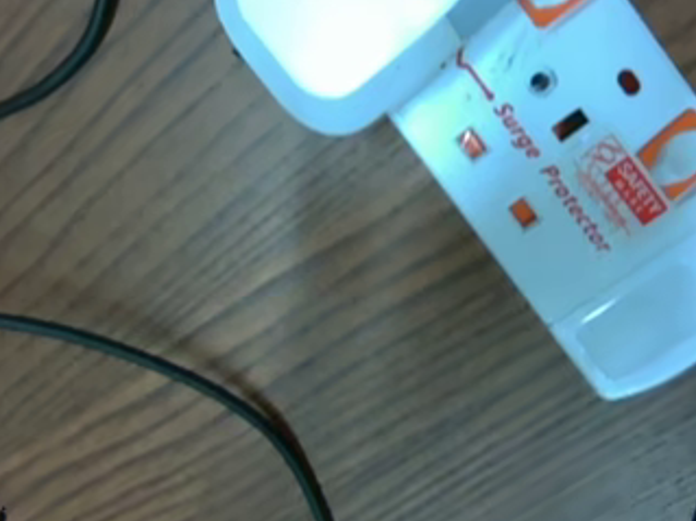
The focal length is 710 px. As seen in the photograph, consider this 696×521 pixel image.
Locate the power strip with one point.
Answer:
[592, 210]

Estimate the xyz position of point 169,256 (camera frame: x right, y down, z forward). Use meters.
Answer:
(-0.058, -0.001, 0.231)

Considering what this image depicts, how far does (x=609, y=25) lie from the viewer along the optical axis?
0.178m

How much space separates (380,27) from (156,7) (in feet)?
0.306

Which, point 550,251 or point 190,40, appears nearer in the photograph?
point 550,251

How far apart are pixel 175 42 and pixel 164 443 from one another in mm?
134

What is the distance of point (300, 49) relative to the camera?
160 millimetres

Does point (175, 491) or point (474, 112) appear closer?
point (474, 112)

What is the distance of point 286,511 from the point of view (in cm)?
24.4

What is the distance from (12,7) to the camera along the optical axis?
22.1 cm

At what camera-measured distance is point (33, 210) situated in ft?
0.766

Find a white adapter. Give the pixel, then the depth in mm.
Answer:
(352, 3), 153 mm

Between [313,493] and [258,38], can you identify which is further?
[313,493]

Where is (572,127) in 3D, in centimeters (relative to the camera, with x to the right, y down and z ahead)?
(5.7, -3.4, 18.1)

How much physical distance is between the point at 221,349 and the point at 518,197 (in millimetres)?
109

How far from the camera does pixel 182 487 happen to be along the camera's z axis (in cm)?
24.7

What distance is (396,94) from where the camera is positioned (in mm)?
165

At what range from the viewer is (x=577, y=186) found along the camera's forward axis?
0.605 ft

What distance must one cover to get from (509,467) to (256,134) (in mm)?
134
